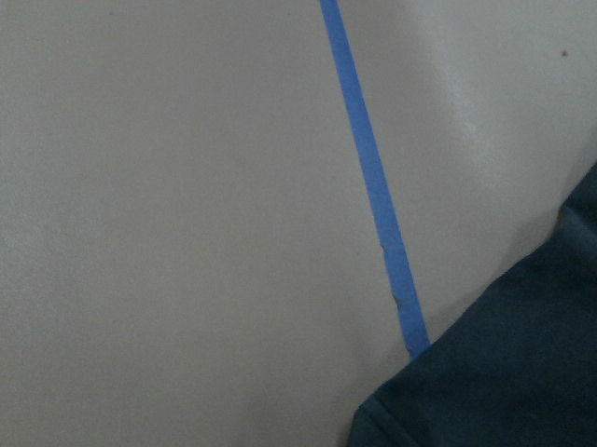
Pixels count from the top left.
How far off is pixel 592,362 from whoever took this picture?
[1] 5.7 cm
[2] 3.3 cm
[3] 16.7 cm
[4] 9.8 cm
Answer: 3
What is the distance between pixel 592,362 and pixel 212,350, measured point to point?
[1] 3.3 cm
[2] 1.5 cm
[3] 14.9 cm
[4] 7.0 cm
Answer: 3
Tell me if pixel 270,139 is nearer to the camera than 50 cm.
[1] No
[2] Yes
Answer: 2
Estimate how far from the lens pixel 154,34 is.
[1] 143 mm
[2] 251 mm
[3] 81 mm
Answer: 2
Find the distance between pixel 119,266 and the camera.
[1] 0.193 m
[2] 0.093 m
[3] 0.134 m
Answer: 1
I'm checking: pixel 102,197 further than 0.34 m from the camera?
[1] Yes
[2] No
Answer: 2
